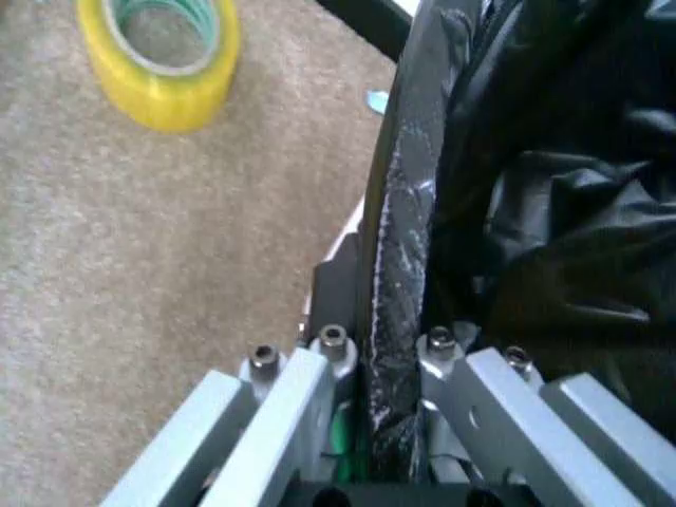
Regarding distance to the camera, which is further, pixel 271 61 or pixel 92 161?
pixel 271 61

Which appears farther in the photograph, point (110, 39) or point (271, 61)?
point (271, 61)

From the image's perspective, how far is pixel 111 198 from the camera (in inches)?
11.20

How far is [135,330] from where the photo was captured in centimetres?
28.4

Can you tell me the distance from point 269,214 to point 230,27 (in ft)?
0.428

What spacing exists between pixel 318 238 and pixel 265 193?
0.208ft

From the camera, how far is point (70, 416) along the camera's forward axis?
0.258 m

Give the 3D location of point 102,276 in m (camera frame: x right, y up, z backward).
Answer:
(-0.190, -0.012, -0.278)

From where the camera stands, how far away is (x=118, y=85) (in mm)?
266

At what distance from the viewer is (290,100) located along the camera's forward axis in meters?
0.366

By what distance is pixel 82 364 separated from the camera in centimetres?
26.6

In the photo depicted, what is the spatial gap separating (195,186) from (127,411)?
15.2 centimetres

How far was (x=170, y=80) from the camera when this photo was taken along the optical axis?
0.273m

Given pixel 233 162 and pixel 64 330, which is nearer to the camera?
pixel 64 330

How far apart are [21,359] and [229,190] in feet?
0.602

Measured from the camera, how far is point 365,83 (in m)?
0.414

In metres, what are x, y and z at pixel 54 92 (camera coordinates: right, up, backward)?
(-0.225, 0.098, -0.272)

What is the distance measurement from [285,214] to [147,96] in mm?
141

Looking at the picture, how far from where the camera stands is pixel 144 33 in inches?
11.98

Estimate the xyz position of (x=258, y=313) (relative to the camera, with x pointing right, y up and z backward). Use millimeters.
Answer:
(-73, -41, -326)

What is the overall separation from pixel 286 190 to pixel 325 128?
0.075 m
